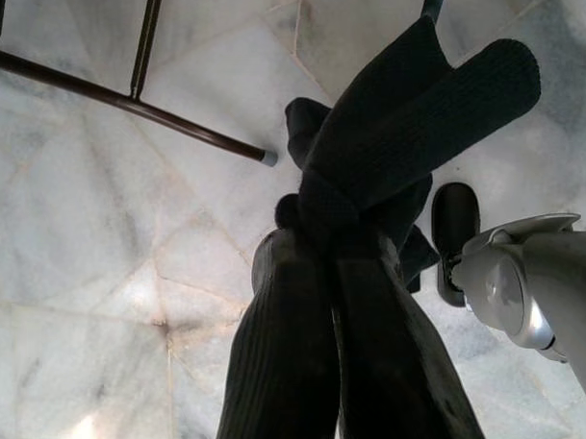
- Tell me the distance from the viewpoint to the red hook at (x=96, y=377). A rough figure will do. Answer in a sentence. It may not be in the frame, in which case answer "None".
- None
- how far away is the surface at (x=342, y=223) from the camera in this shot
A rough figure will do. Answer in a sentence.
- It's about 8 centimeters away.
